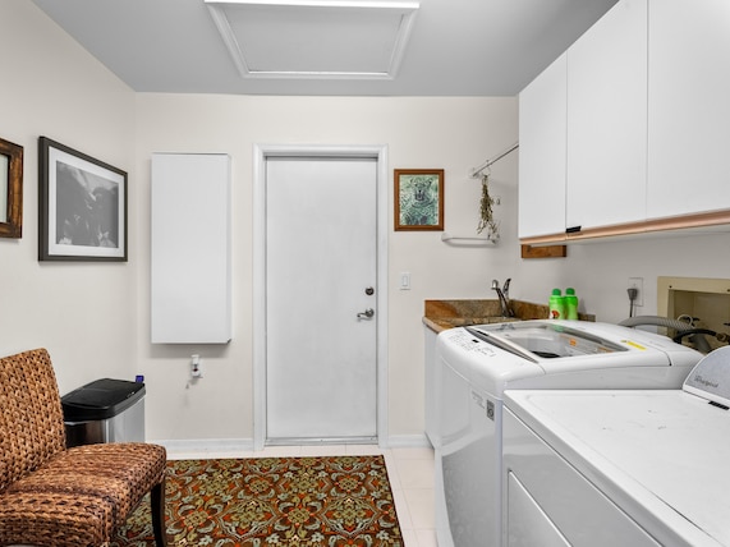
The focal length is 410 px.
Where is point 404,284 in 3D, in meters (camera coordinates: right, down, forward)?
(0.26, 0.07, 2.68)

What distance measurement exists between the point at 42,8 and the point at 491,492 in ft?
8.26

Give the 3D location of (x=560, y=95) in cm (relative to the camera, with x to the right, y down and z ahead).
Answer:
(74, -68, 157)

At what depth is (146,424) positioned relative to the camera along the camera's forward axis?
2580 millimetres

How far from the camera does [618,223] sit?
4.24 ft

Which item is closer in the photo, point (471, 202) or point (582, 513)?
point (582, 513)

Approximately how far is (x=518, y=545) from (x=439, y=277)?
1817 millimetres

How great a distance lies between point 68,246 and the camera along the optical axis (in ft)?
6.18

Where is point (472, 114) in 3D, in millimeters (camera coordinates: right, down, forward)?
(696, -1037, 2686)

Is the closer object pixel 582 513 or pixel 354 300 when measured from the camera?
pixel 582 513

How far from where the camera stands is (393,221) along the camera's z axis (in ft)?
8.77

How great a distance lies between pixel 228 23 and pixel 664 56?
5.38ft

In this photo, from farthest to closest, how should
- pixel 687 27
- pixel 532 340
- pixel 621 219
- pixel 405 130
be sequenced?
pixel 405 130
pixel 532 340
pixel 621 219
pixel 687 27

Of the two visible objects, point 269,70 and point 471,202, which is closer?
point 269,70

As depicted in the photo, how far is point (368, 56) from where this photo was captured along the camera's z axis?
6.95 feet

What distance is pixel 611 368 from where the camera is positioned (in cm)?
115

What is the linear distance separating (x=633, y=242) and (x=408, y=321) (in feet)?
4.40

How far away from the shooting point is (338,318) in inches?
108

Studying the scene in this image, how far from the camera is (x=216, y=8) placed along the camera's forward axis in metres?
1.67

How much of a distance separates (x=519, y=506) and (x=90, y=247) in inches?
86.3

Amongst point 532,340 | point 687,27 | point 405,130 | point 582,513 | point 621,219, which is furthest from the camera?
point 405,130

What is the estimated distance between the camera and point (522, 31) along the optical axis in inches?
75.0

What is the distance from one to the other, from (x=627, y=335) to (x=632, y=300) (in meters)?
0.45
